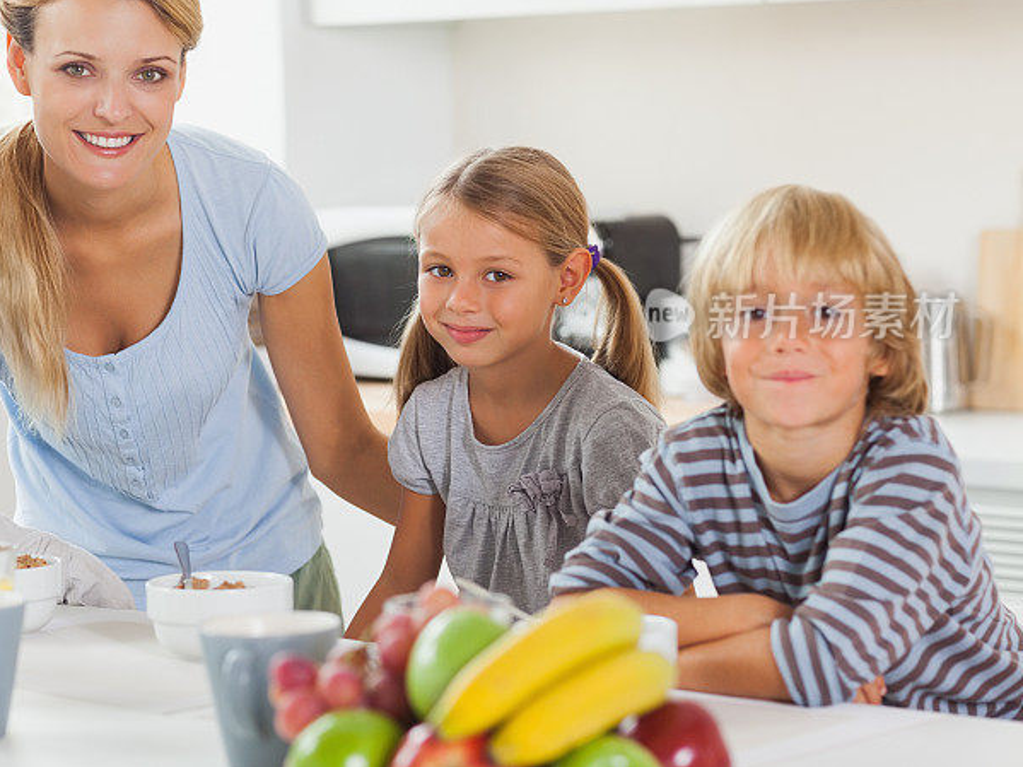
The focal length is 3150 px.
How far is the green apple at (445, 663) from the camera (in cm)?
206.0
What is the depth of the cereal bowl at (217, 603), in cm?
258.2
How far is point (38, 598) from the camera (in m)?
2.701
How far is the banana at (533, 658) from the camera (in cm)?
201.9
